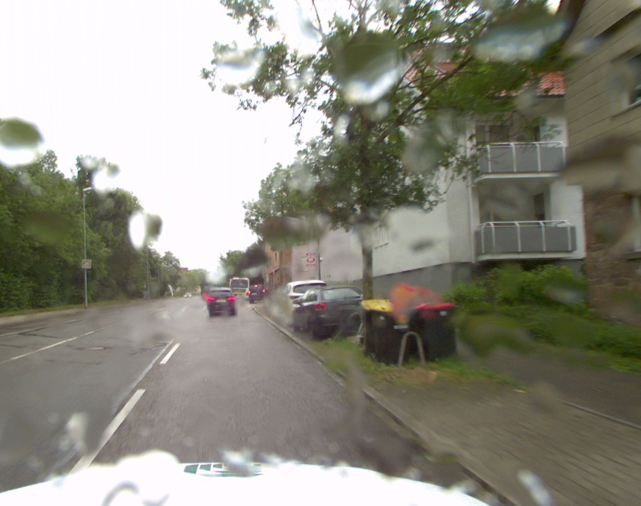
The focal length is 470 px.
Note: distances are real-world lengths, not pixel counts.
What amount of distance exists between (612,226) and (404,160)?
4518mm

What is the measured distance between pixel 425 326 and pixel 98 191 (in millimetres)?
50702

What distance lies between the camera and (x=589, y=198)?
466 inches

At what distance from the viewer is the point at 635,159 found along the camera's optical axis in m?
10.6

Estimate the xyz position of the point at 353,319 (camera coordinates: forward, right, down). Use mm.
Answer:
(12702, 704, 1732)

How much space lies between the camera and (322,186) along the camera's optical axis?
10148 millimetres

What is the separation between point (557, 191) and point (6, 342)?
1848 cm

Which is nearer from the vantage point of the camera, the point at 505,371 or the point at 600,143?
the point at 505,371

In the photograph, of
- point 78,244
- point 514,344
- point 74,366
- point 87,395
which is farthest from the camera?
point 78,244

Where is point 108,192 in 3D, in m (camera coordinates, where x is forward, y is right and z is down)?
(53.77, -25.90, -7.44)

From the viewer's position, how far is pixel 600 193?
37.8ft

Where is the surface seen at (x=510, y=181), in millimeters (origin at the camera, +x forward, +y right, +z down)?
(18414, 6186, -2371)

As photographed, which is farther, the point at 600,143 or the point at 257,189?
the point at 257,189

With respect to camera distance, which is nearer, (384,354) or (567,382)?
(567,382)

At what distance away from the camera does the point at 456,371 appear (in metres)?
7.72

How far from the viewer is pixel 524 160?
17692 mm

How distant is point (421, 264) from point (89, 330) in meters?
12.9

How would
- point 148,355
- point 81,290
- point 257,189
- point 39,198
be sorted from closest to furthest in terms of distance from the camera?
point 148,355 < point 257,189 < point 39,198 < point 81,290

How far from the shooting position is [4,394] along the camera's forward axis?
5.59 m

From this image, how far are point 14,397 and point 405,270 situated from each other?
58.5ft

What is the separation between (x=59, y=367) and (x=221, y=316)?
14.5m

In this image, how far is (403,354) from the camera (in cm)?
871

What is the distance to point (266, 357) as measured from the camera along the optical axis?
9.60 m
